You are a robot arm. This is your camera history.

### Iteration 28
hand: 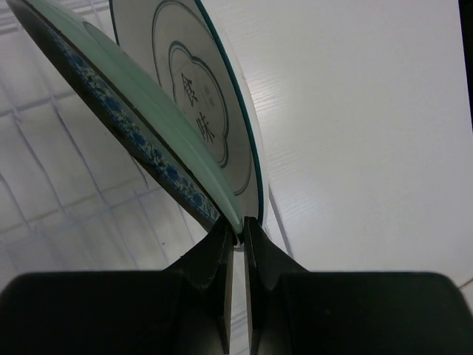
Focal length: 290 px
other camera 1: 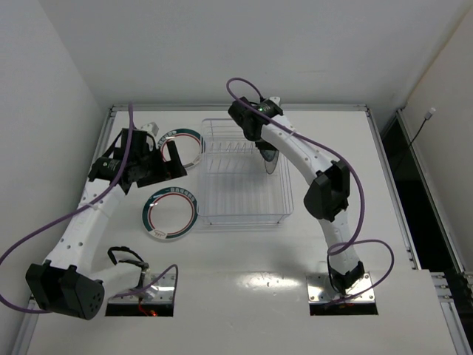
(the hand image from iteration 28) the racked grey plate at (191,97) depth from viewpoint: 20 cm

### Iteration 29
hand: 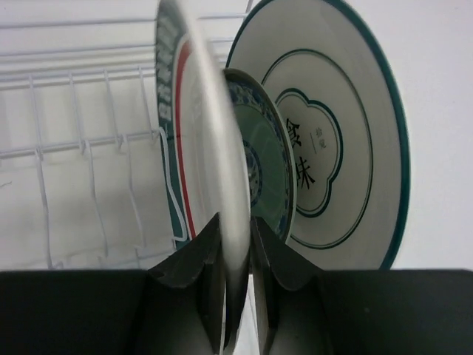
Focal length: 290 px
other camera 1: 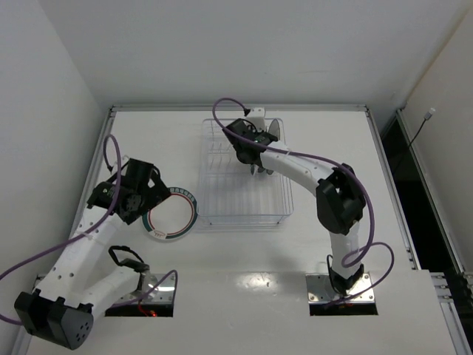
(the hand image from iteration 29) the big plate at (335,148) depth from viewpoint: 17 cm
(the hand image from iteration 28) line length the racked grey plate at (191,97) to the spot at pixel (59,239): 21 cm
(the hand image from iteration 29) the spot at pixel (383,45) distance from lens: 36 cm
